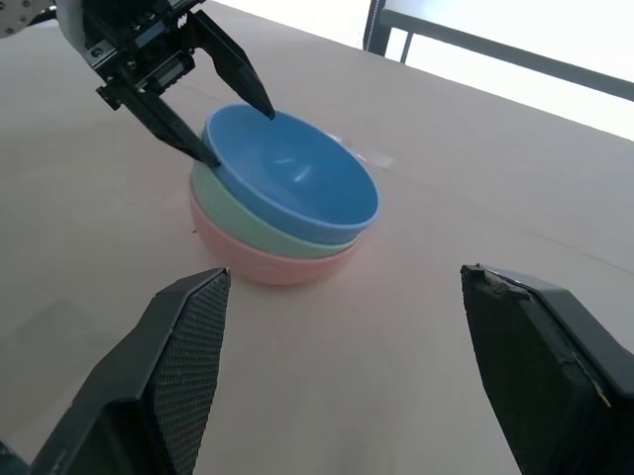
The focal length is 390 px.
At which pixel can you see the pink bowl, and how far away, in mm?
(258, 265), 259 mm

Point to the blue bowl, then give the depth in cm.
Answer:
[298,173], 33.4 cm

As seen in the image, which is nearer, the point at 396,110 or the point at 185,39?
the point at 185,39

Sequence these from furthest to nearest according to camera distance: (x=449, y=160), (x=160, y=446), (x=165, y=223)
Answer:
(x=449, y=160) → (x=165, y=223) → (x=160, y=446)

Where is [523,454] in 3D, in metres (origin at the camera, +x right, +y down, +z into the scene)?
(0.038, 0.039, 0.070)

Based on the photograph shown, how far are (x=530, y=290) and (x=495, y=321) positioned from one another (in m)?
0.010

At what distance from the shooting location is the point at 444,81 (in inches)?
27.35

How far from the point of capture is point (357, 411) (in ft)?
0.754

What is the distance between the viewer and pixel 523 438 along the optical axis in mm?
70

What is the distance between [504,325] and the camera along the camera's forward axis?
7.8cm

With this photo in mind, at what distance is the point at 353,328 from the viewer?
27.5 cm

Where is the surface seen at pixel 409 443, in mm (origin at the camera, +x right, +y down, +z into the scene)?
(56, 117, 219)

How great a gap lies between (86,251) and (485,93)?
673 millimetres

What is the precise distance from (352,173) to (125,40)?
18.4 cm

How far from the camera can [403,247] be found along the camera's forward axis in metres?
0.346

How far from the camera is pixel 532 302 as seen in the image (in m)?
0.073

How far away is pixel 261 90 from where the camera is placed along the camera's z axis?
0.267 meters

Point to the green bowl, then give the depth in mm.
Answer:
(248, 224), 239 mm

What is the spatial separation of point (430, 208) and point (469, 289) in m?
0.321
